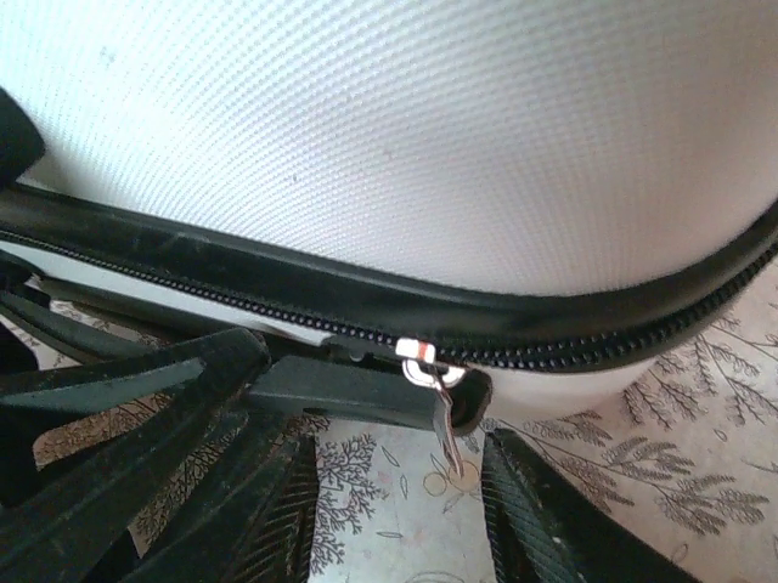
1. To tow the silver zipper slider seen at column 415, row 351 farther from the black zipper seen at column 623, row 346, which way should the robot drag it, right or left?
Left
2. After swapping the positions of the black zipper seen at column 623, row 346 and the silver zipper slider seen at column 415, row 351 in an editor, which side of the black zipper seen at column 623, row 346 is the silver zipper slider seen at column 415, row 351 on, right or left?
Right
